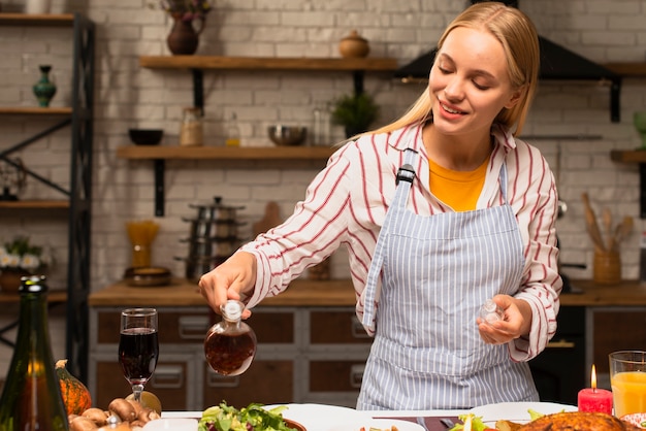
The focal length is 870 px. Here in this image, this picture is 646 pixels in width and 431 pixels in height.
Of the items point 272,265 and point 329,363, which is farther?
point 329,363

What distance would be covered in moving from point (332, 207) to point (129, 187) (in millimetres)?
2748

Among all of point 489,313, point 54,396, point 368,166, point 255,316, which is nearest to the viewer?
point 54,396

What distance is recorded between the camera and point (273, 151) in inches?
170

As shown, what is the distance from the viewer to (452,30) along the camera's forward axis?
6.35ft

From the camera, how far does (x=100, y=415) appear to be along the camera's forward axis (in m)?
1.42

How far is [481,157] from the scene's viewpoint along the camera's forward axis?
212 centimetres

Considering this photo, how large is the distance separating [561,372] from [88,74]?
2735mm

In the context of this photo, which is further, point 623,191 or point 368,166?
point 623,191

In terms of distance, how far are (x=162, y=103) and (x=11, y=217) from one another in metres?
0.97

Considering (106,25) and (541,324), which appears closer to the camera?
(541,324)

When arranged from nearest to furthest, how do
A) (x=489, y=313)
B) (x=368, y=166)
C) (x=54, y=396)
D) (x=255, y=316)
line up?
(x=54, y=396) → (x=489, y=313) → (x=368, y=166) → (x=255, y=316)

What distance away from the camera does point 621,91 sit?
15.2 feet

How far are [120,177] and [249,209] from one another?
0.69 m

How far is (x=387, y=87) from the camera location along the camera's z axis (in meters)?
4.61

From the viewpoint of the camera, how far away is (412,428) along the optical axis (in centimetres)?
154

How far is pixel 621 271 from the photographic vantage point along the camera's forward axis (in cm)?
463

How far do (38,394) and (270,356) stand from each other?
109 inches

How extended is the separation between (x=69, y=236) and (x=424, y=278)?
8.68ft

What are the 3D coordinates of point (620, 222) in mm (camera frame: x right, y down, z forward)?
(1586, 36, 4648)

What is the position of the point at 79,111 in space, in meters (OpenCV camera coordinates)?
(-1.19, -0.51, 4.28)

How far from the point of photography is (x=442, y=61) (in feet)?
6.24

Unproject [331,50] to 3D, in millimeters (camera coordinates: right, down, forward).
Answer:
(46, -869, 4578)
